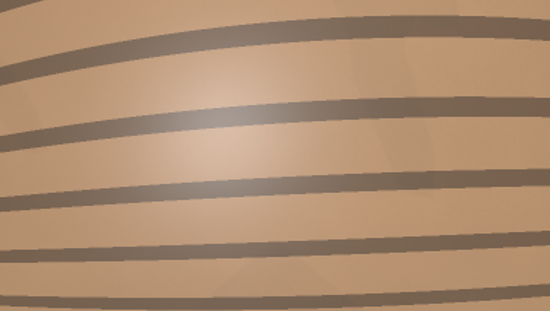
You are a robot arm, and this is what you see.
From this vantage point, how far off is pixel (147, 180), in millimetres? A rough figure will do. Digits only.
120
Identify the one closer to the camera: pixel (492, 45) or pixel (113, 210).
pixel (492, 45)
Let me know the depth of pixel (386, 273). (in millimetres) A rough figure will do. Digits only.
124
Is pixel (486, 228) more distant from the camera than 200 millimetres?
no
